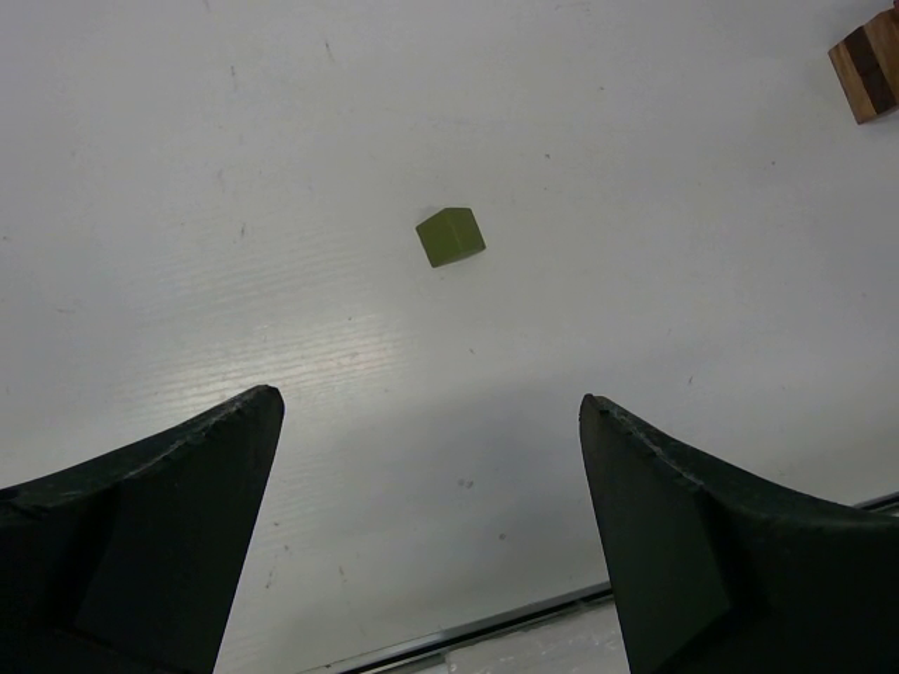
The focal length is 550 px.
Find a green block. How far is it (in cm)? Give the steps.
Position in the image: (451, 238)
Edges: (423, 246), (476, 224)
Size in pixels = √((476 - 423)² + (246 - 224)²) = 57 px
Real size ≈ 3.7 cm
Depth = focal length × real size / size in pixels = 550 × 3.7 / 57 = 35.7 cm
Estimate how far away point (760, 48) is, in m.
0.397
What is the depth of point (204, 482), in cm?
10.6
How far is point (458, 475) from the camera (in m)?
0.345
